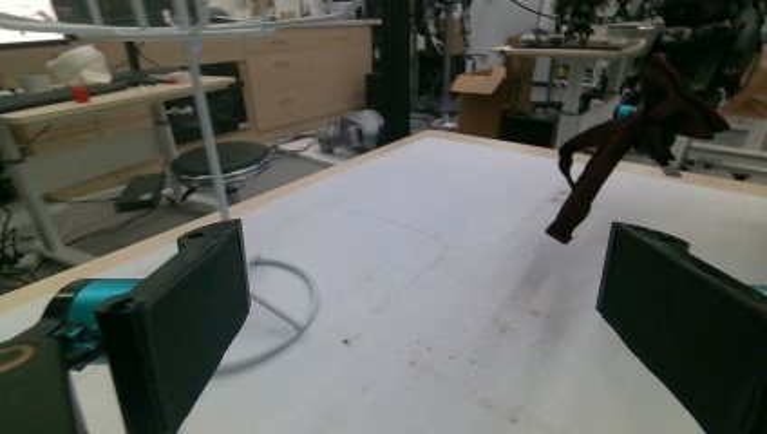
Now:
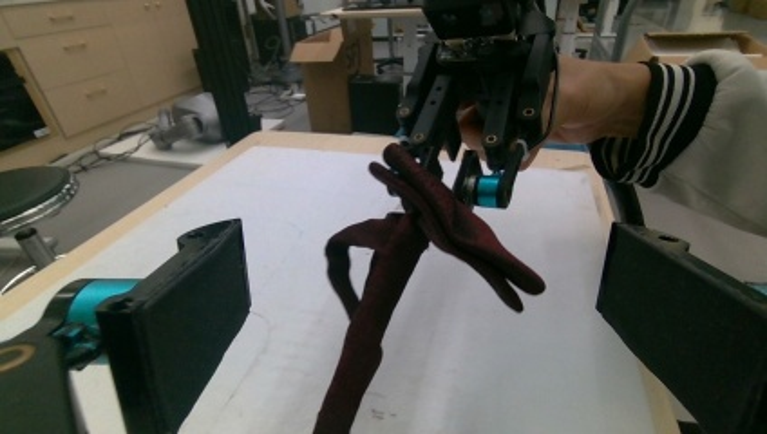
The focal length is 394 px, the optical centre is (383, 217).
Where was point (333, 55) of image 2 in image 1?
[493, 88]
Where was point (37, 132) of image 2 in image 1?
[240, 125]
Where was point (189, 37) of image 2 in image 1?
[365, 63]
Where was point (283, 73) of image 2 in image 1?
[437, 103]
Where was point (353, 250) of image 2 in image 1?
[517, 213]
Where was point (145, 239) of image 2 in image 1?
[348, 180]
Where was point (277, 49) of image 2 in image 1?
[437, 82]
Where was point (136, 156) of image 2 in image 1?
[304, 154]
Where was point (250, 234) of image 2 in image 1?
[428, 190]
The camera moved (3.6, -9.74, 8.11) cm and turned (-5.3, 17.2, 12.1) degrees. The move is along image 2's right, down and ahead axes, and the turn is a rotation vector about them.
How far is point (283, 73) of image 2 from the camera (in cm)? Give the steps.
Match in image 1: (437, 103)
Lens distortion: small
With the camera's turn undone = (437, 103) rotated by (5.3, -17.2, -12.1) degrees = (288, 64)
Parallax in y = 64 - 73 = -9 px, too small to triangulate
Depth by eye ≈ 341.9 cm
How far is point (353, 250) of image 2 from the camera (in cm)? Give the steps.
Match in image 1: (517, 213)
Lens distortion: small
With the camera's turn undone = (517, 213) rotated by (5.3, -17.2, -12.1) degrees = (388, 163)
Parallax in y = 163 - 250 = -87 px
Pixels from centre = 163 - 217 = -54 px
Depth = (focal length · move down - pixels from centre · move ahead) / parallax = (394 · (-9.74) - (-54) · 8.11) / (-87) = (-3837.56 - (-437.94)) / (-87) = -3399.62 / (-87) = 39.1 cm
